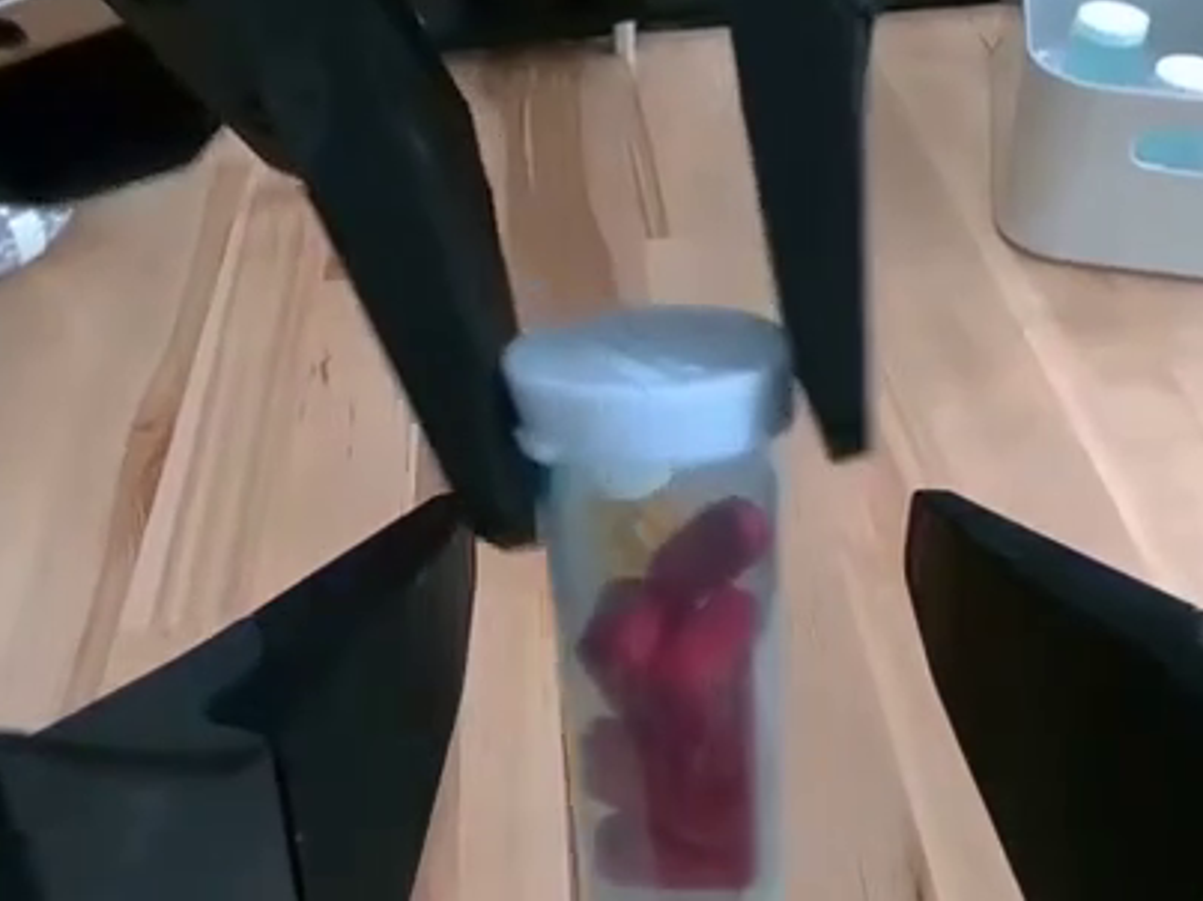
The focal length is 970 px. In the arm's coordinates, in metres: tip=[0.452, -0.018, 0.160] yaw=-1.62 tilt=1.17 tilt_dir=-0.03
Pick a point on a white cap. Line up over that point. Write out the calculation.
White cap: at (1108, 22)
Where the gripper would land: (709, 530)
Gap right in the image ≈ 0.183 m
Gap up in the image ≈ 0.308 m
Image right, in the arm's axes = (cos(yaw), sin(yaw)) = (cos(-1.62), sin(-1.62)) = (-0.049, -0.999)
Image up, in the arm's axes = (-sin(yaw), cos(yaw)) = (0.999, -0.049)
Move = gap right × image right + gap up × image up = 0.183 × (-0.049, -0.999) + 0.308 × (0.999, -0.049) = (0.299, -0.198) m
New position = tip + move = (0.452, -0.018) + (0.299, -0.198) = (0.751, -0.216) m
Length of the move = √(0.299² + (-0.198)²) = 0.359 m
Lined up before the move (within 0.02 m)? 0.359 ≥ 0.02, so no
